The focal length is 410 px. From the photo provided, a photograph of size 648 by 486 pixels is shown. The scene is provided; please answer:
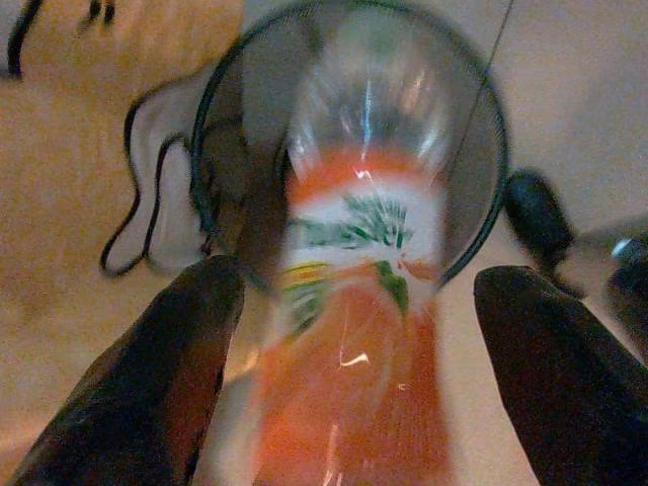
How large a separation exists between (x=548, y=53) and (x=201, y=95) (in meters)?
0.47

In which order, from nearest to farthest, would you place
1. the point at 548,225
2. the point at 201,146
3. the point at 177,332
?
1. the point at 177,332
2. the point at 201,146
3. the point at 548,225

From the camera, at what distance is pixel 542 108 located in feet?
1.82

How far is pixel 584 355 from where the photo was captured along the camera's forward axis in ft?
0.21

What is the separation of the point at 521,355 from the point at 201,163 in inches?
12.35

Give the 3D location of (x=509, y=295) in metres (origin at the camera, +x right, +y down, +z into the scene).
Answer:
(0.039, 0.011, 0.087)

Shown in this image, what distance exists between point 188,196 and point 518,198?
430 millimetres

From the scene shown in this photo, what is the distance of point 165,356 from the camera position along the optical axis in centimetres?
6.4

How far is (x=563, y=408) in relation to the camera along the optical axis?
0.07 metres

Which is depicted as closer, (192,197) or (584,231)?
(192,197)

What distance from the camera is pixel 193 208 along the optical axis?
1.143 ft

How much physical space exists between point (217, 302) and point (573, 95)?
2.028 ft

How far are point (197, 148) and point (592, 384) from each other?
1.051 ft

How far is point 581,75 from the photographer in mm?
545

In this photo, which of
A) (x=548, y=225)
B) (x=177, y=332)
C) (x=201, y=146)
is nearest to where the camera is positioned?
(x=177, y=332)

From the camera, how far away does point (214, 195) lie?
38.0 centimetres

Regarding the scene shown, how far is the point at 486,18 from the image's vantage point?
21.50 inches

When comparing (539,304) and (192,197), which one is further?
(192,197)

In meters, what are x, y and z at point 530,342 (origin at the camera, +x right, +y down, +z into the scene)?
(0.038, 0.019, 0.077)

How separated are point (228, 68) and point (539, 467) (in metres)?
0.33

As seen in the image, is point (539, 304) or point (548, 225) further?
point (548, 225)

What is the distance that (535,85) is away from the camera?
21.68 inches

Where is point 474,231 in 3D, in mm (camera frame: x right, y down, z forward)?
(117, -9, 329)
